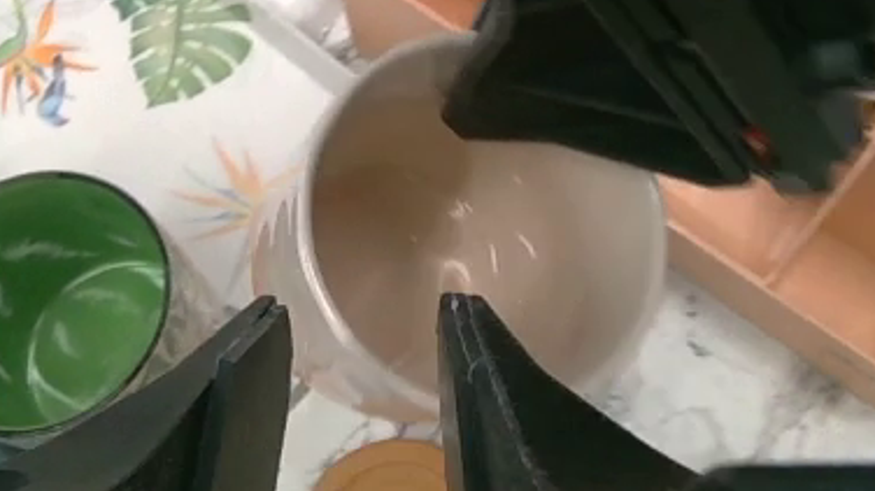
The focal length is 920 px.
Operator: Can you tell me the distance from the gripper's fingers to the leaf-patterned tray at (84,47)? In mm, please. Answer in a sentence.
Robot: Right now, the leaf-patterned tray at (84,47) is 407 millimetres from the gripper tips.
Operator: Let me know the depth of the green-lined cup at (38,292). In mm, please. Answer in a sentence.
Robot: Measured from the camera, the green-lined cup at (38,292) is 416 millimetres away.
Operator: left/right distance from the fingertips to the green-lined cup at (38,292)
In mm, please. Answer in a sentence.
Robot: I need to move sideways to line up with the green-lined cup at (38,292), and the move is 160 millimetres to the left.
